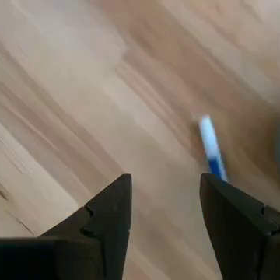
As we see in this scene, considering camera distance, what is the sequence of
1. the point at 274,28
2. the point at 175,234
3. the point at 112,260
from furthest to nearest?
the point at 175,234 → the point at 274,28 → the point at 112,260

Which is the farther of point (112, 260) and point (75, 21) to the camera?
point (75, 21)

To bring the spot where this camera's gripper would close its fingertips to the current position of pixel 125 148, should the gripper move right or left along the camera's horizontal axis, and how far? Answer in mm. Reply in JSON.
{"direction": "left", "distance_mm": 24}

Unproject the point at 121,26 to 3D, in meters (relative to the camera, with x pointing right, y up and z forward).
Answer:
(-0.015, 0.088, 0.196)

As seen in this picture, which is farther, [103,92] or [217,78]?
[103,92]

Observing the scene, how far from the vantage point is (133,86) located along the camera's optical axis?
199 millimetres

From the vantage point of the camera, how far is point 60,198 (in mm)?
225

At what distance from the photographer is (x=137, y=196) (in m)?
0.208

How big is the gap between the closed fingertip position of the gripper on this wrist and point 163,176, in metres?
0.093

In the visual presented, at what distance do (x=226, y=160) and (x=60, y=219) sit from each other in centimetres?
15.2

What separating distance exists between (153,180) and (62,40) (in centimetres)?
13.7

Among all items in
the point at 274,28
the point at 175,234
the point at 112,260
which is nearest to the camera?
the point at 112,260

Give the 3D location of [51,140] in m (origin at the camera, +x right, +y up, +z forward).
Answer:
(-0.077, 0.000, 0.221)

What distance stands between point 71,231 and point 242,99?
15.9 cm

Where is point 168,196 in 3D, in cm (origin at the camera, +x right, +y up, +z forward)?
(2.3, -4.5, 20.2)

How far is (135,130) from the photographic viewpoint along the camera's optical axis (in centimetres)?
20.3

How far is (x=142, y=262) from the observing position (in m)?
0.213

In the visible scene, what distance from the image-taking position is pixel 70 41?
207 millimetres

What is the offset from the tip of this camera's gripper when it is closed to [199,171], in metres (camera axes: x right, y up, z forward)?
(0.033, -0.006, 0.085)

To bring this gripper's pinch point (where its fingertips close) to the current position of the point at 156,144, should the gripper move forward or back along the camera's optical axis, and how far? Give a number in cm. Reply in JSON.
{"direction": "forward", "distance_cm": 9.1}

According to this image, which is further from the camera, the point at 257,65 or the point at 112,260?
the point at 257,65

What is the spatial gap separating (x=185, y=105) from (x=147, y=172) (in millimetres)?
60

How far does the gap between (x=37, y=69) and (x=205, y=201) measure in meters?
0.185

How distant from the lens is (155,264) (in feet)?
0.692

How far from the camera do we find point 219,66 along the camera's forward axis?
0.598ft

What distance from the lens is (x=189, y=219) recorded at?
20.0cm

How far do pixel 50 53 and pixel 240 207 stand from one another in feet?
0.648
